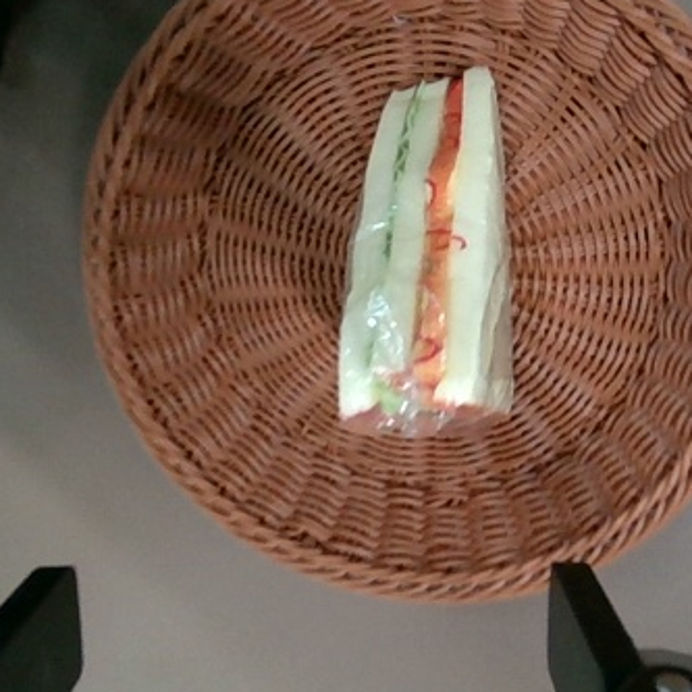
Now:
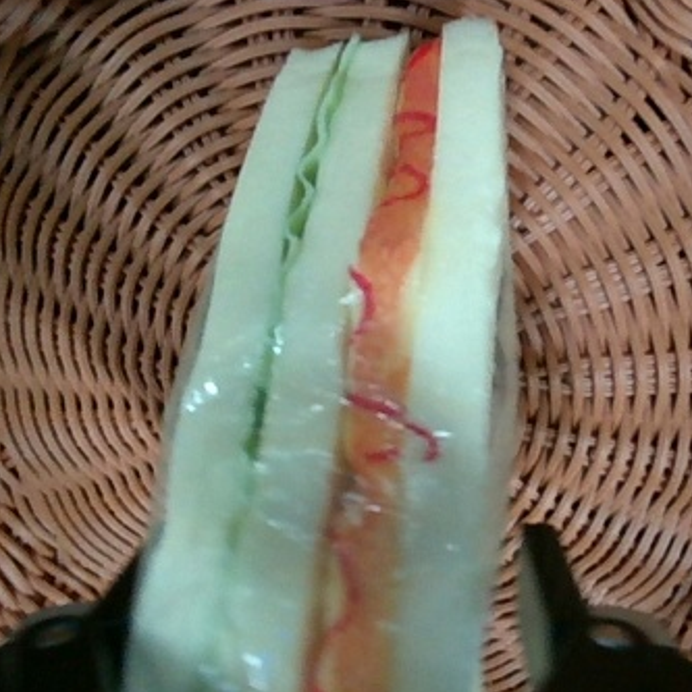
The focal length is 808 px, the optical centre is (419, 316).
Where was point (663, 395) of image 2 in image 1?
[600, 255]
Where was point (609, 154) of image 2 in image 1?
[555, 128]
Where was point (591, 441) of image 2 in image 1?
[564, 285]
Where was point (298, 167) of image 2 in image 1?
[399, 142]
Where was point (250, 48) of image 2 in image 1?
[366, 94]
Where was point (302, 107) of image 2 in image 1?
[399, 115]
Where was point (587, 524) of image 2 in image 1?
[568, 336]
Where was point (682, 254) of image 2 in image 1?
[600, 176]
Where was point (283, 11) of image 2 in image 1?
[382, 74]
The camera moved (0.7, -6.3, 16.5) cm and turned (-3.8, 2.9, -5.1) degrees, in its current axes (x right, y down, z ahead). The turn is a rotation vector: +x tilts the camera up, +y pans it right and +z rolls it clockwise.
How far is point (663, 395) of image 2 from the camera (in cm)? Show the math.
In image 1: (600, 255)
Lens distortion: small
Corrected for the turn = (600, 255) rotated by (3.8, -2.9, 5.1) degrees = (566, 216)
Parallax in y = 216 − 395 = -179 px
Pixels from centre = 216 − 316 = -100 px
Depth = (focal length × move down − pixels from centre × move ahead) ÷ parallax = (808 × (-6.3) − (-100) × 16.5) ÷ (-179) = (-5090.4 − (-1650)) ÷ (-179) = -3440.4 ÷ (-179) = 19.2 cm
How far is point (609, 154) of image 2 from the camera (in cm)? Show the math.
In image 1: (555, 128)
Lens distortion: small
Corrected for the turn = (555, 128) rotated by (3.8, -2.9, 5.1) degrees = (534, 84)
Parallax in x = 534 − 609 = -75 px
Pixels from centre = 534 − 419 = 115 px
Depth = (focal length × move right − pixels from centre × move ahead) ÷ parallax = (808 × 0.7 − 115 × 16.5) ÷ (-75) = (565.6 − 1897.5) ÷ (-75) = -1331.9 ÷ (-75) = 17.8 cm
